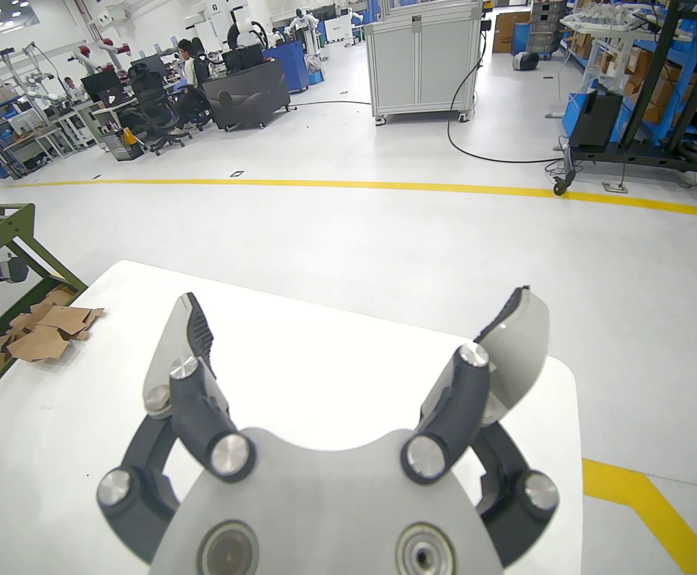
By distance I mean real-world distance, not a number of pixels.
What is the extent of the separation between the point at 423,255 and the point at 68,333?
4.346 ft

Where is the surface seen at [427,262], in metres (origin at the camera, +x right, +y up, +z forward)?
(0.449, 0.064, 1.302)

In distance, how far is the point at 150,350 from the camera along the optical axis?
466 millimetres

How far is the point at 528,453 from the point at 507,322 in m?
0.311

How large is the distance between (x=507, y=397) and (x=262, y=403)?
0.366m

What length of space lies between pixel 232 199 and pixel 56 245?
161.4cm

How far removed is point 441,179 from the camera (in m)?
1.803

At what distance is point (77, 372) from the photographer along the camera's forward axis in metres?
0.458

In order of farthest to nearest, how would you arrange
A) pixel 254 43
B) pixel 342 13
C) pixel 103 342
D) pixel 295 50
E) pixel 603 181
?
pixel 342 13
pixel 295 50
pixel 254 43
pixel 603 181
pixel 103 342

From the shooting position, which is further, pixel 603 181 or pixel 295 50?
pixel 295 50

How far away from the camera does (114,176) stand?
9.534 feet

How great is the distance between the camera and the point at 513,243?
1.275 meters

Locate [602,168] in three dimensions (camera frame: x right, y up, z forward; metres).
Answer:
(1.784, 0.713, 1.574)

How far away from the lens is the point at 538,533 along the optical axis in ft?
0.171

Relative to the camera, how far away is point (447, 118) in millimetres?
2594

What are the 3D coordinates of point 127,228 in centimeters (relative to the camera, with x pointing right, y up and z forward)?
(-170.6, 36.9, 203.5)

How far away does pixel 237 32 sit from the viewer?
87.51 inches

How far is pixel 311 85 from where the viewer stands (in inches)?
170.30

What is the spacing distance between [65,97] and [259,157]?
3393mm

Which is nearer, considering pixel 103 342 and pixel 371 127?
pixel 103 342

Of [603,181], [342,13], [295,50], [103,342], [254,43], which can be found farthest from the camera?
[342,13]

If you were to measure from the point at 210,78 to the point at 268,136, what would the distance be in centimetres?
82.4

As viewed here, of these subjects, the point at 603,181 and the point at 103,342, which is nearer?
the point at 103,342
